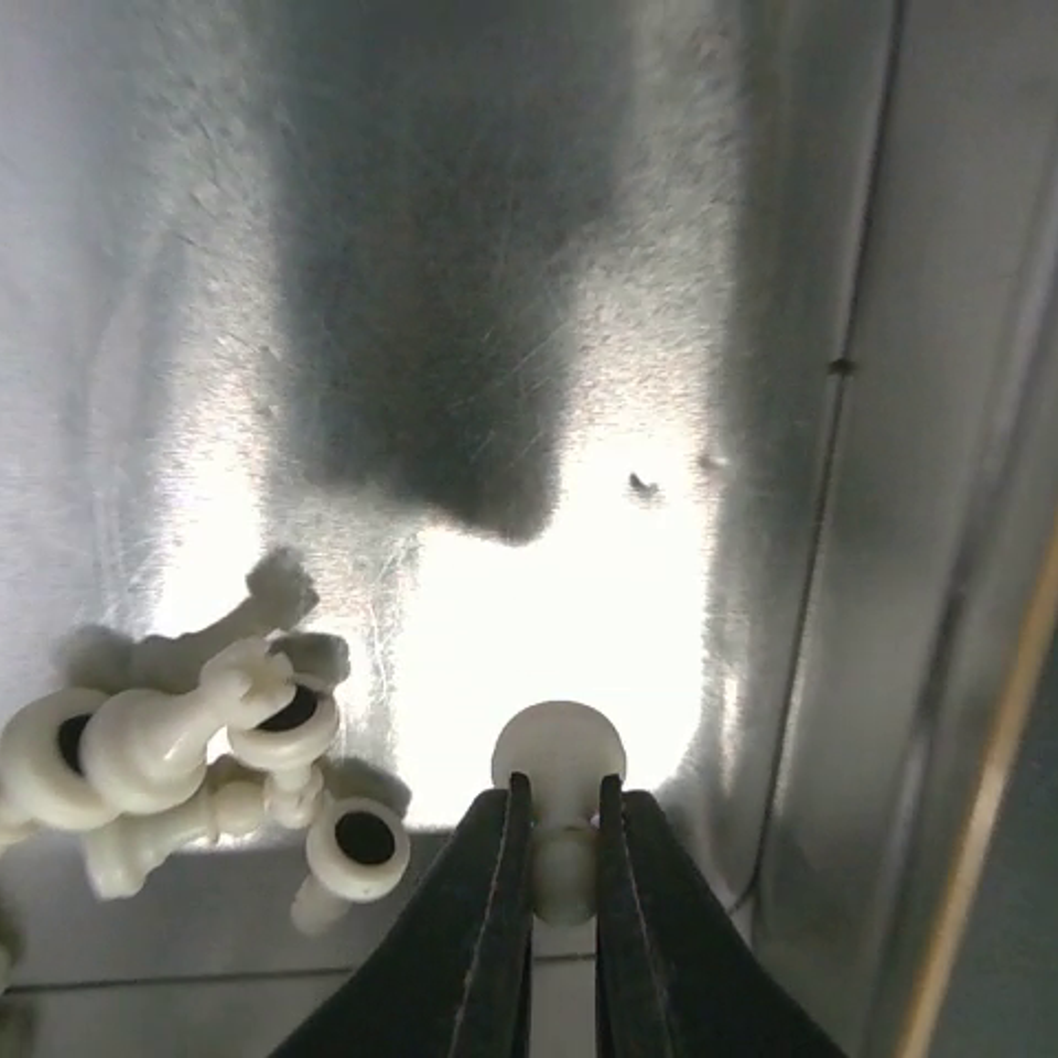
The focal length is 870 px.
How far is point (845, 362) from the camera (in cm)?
12.6
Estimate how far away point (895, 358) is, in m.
0.11
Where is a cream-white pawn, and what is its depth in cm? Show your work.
Position in the image: (355, 838)
Endpoints: (306, 860), (399, 880)
Span in the image = sqrt((399 - 306)^2 + (880 - 860)^2) = 95 px
True span: about 1.4 cm
Depth = focal length * true span / span in the image = 870 * 1.4 / 95 = 12.8 cm
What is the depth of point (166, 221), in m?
0.11
